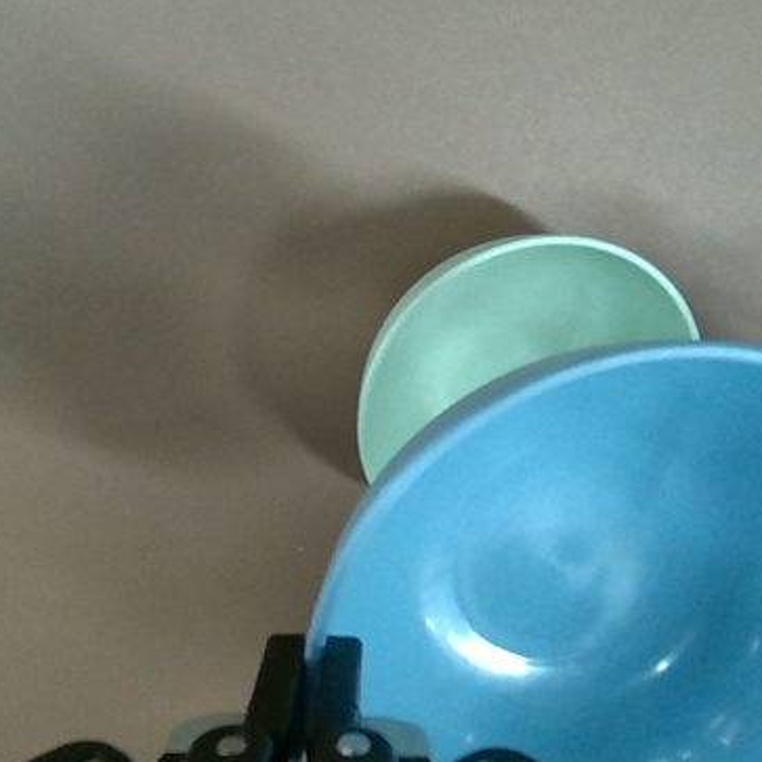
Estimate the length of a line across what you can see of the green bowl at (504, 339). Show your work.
Real size ~ 11.2 cm
Edge pixels: (360, 391), (649, 264)
Size in the image = sqrt((649 - 360)**2 + (391 - 264)**2) = 316 px
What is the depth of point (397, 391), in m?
0.313
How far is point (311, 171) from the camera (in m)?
0.307
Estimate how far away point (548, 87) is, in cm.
30.9
